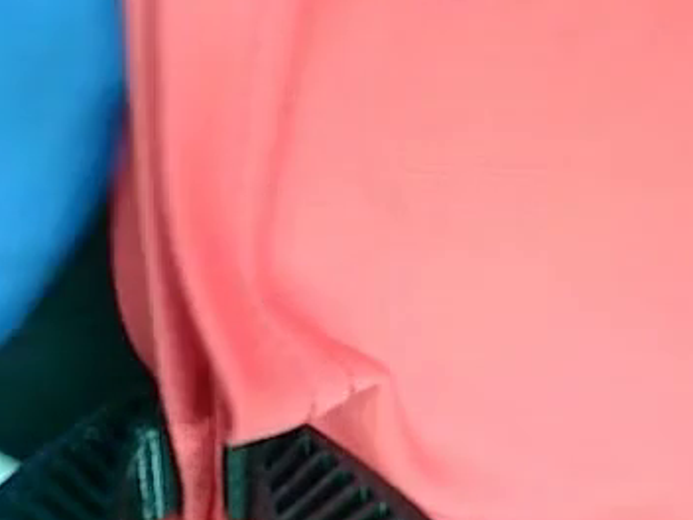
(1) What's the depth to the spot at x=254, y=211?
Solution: Roughly 12.5 cm.
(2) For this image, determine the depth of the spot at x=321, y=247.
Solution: Its depth is about 13.1 cm.
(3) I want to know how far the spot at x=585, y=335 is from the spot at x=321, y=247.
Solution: Straight line: 4.5 cm.
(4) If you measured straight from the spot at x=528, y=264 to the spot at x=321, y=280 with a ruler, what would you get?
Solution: Estimated: 3.2 cm.
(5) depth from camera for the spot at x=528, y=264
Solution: That's 13.9 cm.
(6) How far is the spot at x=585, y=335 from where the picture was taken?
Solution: Roughly 14.4 cm.
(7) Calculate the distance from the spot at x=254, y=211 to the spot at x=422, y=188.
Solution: Estimated: 2.6 cm.
